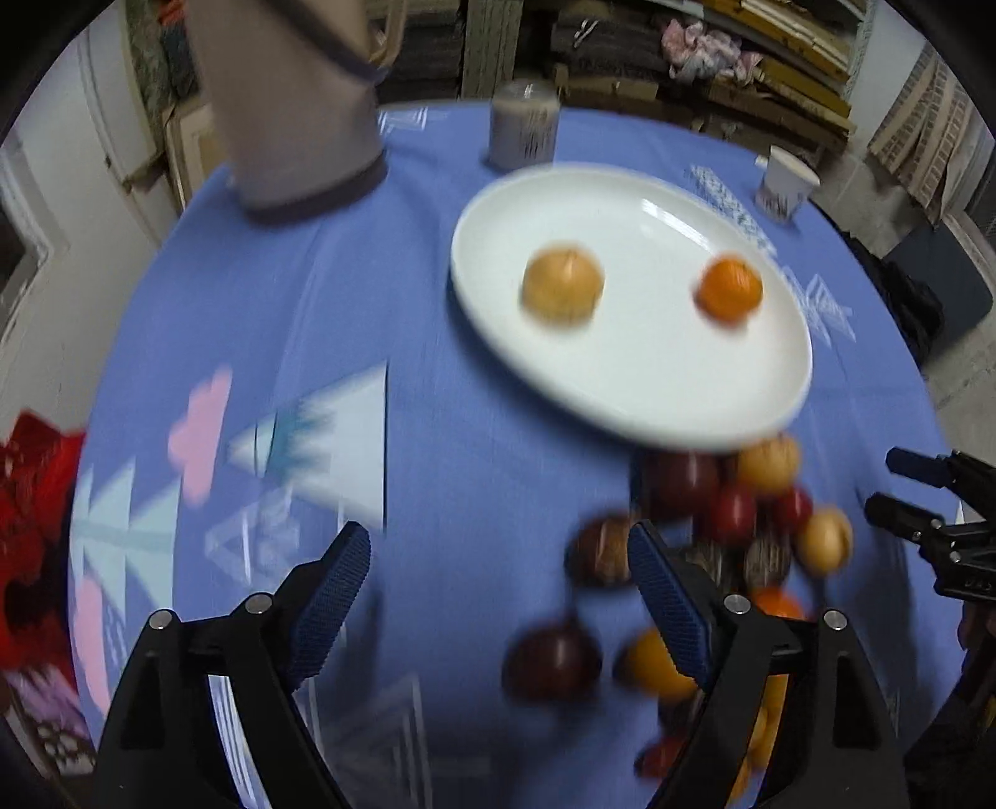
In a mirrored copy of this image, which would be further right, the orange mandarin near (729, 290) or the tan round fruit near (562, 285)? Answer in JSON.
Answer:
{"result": "the tan round fruit"}
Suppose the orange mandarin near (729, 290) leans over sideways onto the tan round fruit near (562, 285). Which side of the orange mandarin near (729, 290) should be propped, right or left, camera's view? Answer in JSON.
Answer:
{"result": "left"}
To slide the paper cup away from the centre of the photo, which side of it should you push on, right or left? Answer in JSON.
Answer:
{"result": "left"}
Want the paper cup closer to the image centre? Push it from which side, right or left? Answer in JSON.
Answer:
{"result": "right"}
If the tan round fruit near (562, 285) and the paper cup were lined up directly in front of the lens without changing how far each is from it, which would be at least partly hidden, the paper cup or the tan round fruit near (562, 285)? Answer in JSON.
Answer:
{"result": "the paper cup"}
